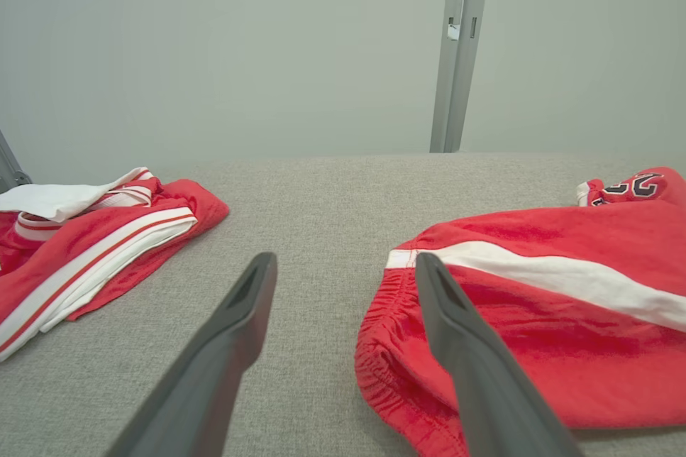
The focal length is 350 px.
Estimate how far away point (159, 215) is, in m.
0.278
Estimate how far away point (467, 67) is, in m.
0.683
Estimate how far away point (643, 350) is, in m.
0.183
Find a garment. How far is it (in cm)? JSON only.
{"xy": [633, 307], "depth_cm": 17.5}
